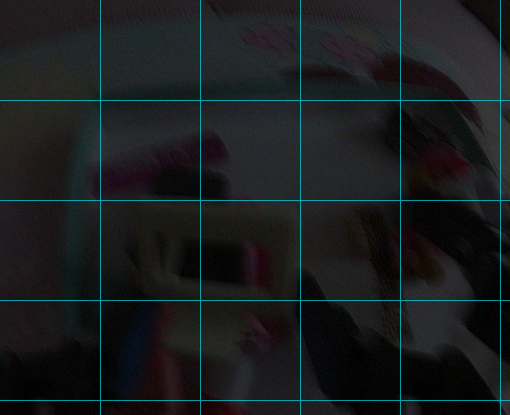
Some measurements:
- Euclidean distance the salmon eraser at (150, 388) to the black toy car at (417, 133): 226 mm
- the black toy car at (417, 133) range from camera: 199 mm
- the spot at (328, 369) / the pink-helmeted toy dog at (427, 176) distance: 118 mm
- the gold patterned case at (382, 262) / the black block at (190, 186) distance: 110 mm
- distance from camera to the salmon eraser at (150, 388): 110 mm
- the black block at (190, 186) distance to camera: 150 mm
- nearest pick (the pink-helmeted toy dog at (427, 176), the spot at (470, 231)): the spot at (470, 231)
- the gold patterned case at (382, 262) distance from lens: 158 mm
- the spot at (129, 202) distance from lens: 169 mm
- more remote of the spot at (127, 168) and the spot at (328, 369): the spot at (127, 168)
